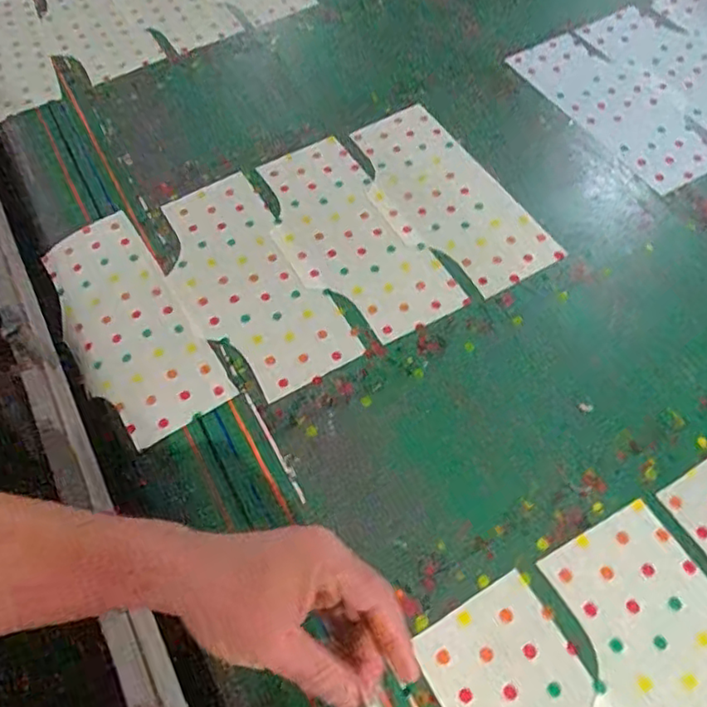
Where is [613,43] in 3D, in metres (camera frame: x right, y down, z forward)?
(0.352, -0.419, 0.831)

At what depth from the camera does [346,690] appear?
1.130 feet

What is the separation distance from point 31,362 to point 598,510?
0.536 m

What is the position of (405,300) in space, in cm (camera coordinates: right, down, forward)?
(5.2, -5.3, 61.8)

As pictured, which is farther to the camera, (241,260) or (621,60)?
(621,60)

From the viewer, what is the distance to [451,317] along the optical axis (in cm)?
61.2

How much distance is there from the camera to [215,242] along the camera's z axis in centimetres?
68.4

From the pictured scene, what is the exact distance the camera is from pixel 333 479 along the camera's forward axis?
0.531m

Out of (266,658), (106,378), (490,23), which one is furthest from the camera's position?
(490,23)

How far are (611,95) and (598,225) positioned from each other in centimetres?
22.9

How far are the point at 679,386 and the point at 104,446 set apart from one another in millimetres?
534

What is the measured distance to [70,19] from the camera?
101.0 centimetres

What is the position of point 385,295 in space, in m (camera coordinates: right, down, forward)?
(0.032, -0.058, 0.623)

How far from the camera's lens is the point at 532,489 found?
20.25 inches

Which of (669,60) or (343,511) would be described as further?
(669,60)

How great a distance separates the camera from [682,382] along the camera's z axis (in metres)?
0.560

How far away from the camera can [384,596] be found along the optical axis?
13.86 inches

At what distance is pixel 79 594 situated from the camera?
0.367m

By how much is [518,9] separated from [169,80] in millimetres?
647

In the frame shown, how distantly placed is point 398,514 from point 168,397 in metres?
0.242

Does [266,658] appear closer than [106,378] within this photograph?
Yes

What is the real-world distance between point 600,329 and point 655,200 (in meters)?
0.202

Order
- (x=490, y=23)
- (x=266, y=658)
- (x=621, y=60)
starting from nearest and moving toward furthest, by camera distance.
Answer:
1. (x=266, y=658)
2. (x=621, y=60)
3. (x=490, y=23)
